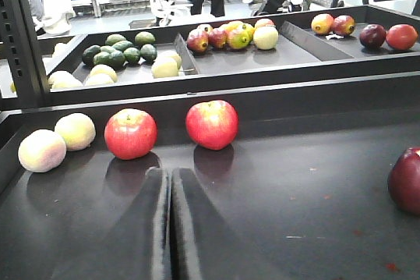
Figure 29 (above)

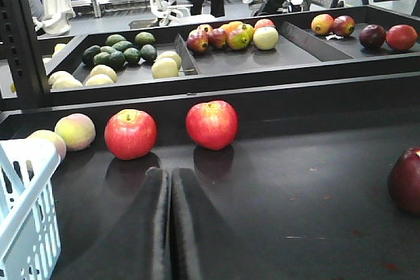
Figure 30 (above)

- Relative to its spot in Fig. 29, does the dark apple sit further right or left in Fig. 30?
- left
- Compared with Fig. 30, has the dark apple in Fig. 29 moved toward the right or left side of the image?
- right
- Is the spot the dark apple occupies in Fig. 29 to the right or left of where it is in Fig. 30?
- right
